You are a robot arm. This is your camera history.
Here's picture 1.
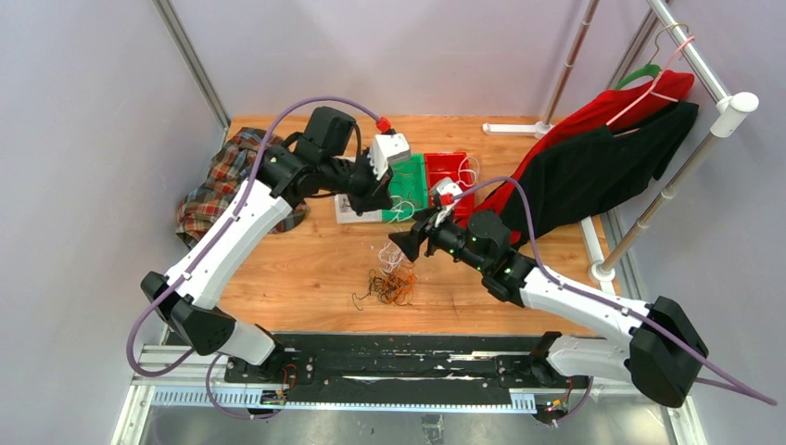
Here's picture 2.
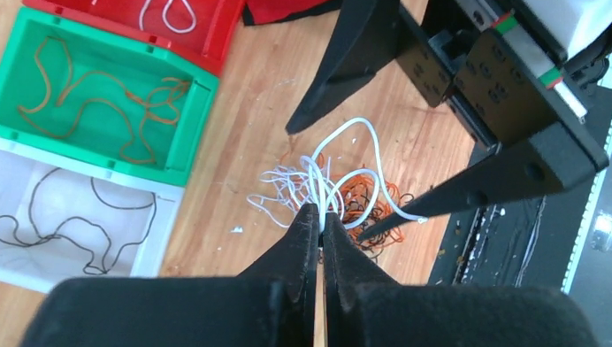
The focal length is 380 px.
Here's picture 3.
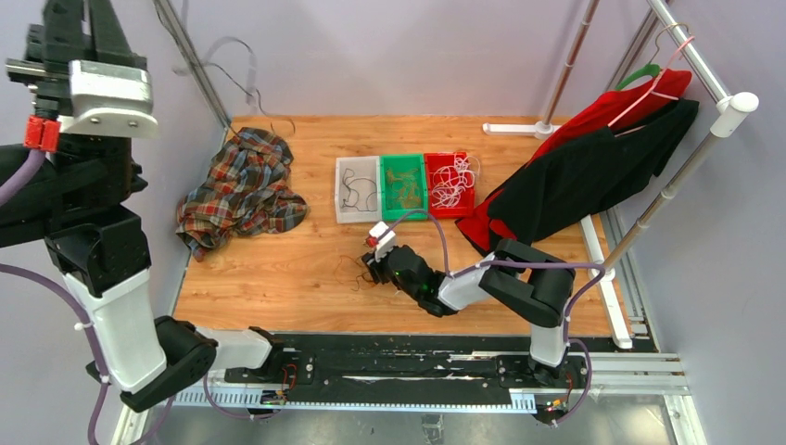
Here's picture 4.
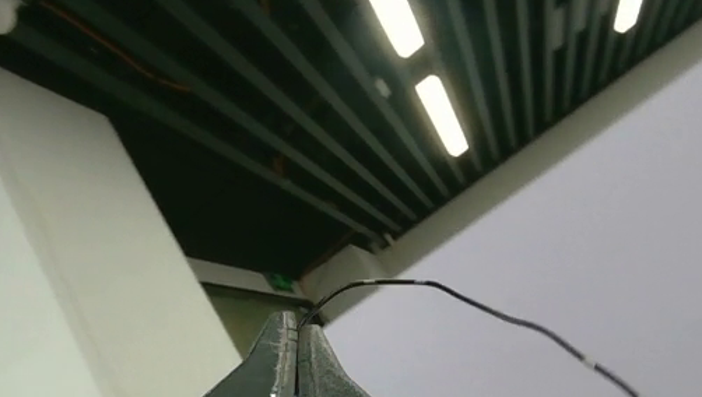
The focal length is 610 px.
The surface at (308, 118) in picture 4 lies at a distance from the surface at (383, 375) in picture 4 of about 192.4 centimeters.
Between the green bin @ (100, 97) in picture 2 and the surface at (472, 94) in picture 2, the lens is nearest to the surface at (472, 94) in picture 2.
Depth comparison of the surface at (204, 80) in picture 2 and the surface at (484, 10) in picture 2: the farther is the surface at (204, 80) in picture 2.
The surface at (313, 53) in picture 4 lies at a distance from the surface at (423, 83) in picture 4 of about 75.9 centimeters.
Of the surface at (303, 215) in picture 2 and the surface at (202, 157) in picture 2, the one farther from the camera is the surface at (202, 157) in picture 2.
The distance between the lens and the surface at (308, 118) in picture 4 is 256.9 centimeters.
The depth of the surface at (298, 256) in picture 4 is 381.2 centimeters.
